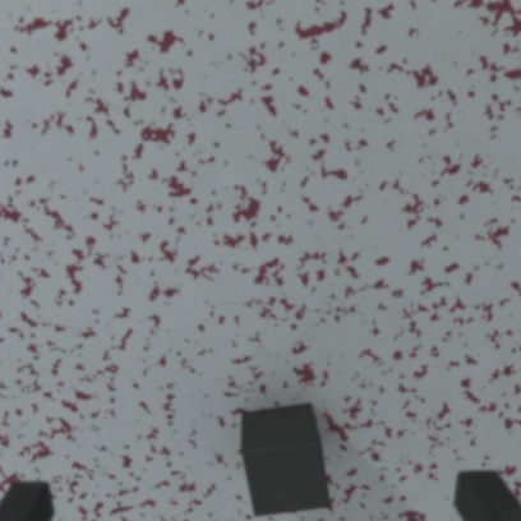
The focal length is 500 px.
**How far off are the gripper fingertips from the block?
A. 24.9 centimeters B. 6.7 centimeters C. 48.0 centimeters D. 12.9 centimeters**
B

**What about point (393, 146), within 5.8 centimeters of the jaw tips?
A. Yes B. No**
B

